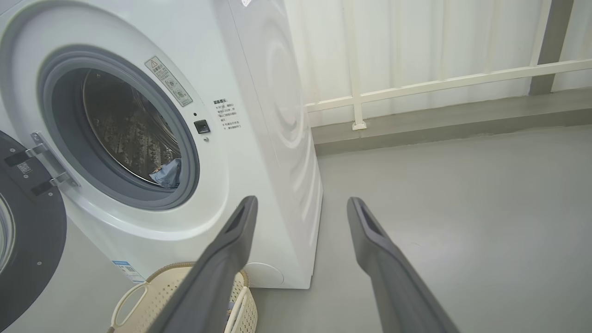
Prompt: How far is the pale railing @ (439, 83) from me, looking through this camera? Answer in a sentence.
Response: The estimated depth of the pale railing @ (439, 83) from the camera is 106.7 centimeters.

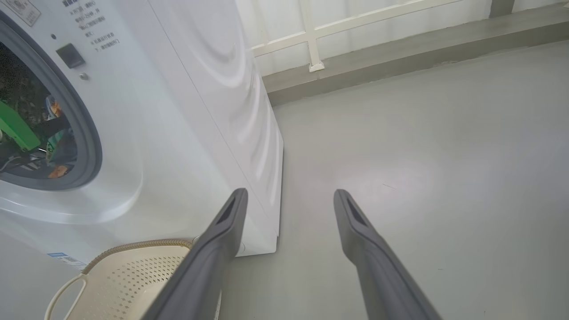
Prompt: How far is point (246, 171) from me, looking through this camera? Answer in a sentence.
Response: The estimated depth of point (246, 171) from the camera is 40.4 centimeters.

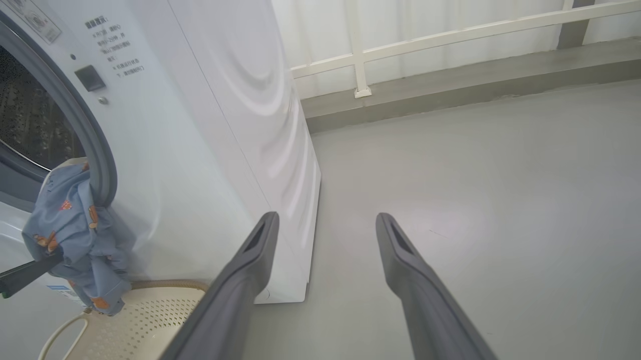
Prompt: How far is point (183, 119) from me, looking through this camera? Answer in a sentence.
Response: The estimated depth of point (183, 119) from the camera is 23.6 centimeters.

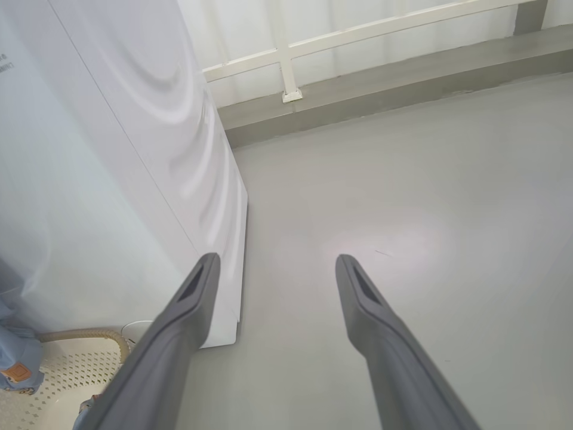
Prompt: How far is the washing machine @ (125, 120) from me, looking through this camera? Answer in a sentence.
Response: The estimated depth of the washing machine @ (125, 120) from the camera is 29.0 centimeters.

